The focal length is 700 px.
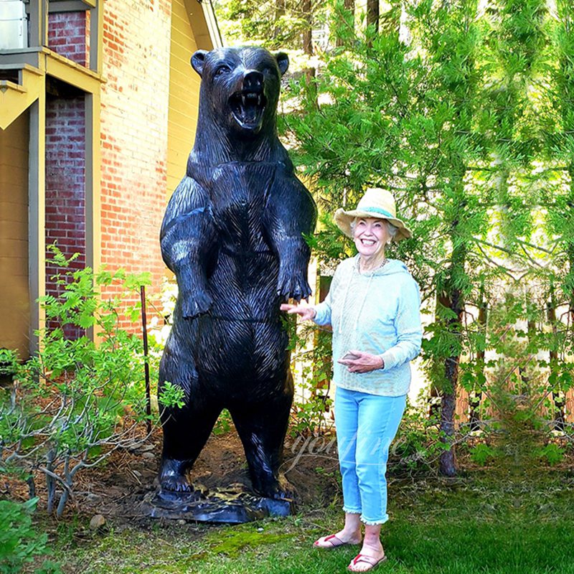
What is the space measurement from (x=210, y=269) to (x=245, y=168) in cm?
55

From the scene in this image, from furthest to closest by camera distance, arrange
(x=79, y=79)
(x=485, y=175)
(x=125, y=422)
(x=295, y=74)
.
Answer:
(x=295, y=74), (x=79, y=79), (x=125, y=422), (x=485, y=175)

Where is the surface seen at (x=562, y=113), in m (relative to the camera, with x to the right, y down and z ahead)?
(1.42, -0.89, 3.62)

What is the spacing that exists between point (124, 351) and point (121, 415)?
0.71 metres

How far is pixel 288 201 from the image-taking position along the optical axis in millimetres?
3586

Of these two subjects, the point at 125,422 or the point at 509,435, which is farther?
the point at 125,422

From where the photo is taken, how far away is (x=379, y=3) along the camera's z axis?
11.0 meters

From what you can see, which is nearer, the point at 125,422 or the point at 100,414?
the point at 100,414

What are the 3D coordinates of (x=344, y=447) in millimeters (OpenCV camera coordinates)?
(245, 689, 3012)

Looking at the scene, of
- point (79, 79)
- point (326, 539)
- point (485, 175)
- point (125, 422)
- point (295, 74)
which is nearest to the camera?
point (326, 539)

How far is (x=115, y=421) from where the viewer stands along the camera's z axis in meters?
3.91

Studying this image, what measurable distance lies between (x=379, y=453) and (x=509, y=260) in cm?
146

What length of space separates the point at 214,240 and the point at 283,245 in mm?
369

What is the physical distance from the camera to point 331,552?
3064mm

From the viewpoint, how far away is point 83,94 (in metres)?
7.48

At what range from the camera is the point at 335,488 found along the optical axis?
416 cm

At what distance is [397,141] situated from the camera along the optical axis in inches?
144

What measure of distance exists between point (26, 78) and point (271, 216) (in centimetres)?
397

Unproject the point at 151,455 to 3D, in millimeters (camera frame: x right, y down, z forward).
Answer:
(-934, 1163, 4840)

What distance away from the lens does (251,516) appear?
11.8 ft

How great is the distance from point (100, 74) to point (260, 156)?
4.60 metres

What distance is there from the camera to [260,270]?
3654 millimetres
